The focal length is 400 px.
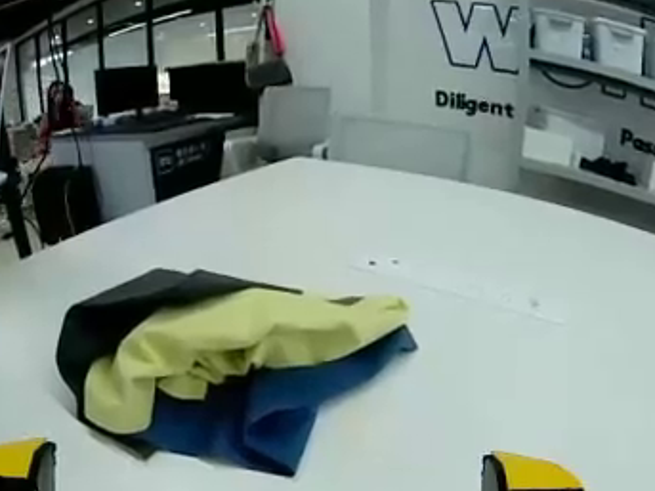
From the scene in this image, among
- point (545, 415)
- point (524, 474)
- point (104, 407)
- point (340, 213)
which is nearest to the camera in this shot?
point (524, 474)

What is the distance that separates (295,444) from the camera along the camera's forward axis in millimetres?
258

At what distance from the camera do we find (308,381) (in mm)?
301

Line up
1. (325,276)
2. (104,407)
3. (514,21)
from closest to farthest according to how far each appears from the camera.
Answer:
(104,407) → (325,276) → (514,21)

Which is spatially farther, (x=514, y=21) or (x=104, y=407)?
(x=514, y=21)

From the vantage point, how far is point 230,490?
224mm

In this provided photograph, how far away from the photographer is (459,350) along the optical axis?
38.0 centimetres

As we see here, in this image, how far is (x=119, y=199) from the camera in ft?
7.399

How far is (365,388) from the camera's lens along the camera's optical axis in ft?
1.076

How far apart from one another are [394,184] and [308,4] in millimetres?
2035

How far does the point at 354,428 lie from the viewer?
0.935 feet

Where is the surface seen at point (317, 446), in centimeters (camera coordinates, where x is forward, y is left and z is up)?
(26.7, 0.3, -14.5)

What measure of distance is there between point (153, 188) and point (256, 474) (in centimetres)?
216.0

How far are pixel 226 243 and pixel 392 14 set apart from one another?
8.156 ft

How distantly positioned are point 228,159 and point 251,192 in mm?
1643

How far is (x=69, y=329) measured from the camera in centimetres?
27.1

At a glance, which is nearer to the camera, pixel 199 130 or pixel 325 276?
pixel 325 276

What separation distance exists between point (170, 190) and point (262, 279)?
199.0 cm

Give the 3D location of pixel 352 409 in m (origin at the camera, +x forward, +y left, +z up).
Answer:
(0.304, -0.023, -0.130)

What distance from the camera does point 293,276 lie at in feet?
1.668

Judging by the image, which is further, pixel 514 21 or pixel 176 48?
pixel 176 48

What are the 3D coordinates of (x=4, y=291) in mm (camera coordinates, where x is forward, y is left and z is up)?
(425, 443, -60)

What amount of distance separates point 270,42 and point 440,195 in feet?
6.915
